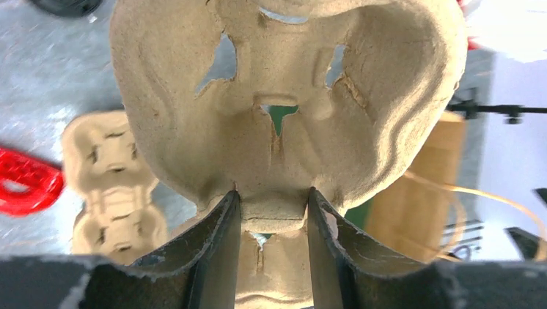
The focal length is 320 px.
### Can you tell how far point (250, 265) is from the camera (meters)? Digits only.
0.144

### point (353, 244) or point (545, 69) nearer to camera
point (353, 244)

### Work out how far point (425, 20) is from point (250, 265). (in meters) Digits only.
0.117

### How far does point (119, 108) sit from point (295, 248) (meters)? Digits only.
0.373

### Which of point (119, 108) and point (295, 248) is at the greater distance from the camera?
point (119, 108)

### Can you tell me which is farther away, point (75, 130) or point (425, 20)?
point (75, 130)

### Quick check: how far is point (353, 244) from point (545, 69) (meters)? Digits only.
0.899

